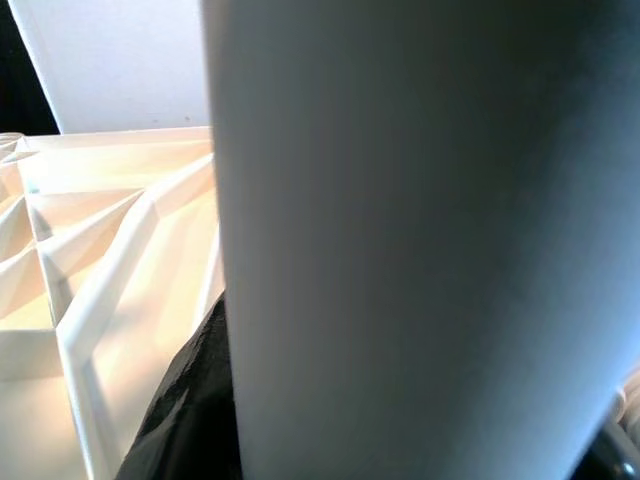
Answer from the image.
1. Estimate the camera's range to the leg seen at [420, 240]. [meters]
The leg seen at [420, 240] sits about 0.046 meters away.
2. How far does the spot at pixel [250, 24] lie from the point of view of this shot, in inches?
Roughly 2.8 inches.
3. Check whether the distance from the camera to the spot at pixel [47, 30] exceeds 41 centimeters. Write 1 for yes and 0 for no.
1
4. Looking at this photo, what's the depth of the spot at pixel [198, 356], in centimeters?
That's 6.4 centimeters.
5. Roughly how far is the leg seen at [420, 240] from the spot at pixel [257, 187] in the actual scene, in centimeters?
Roughly 2.6 centimeters in a straight line.
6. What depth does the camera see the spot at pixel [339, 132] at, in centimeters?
Around 4.8 centimeters.
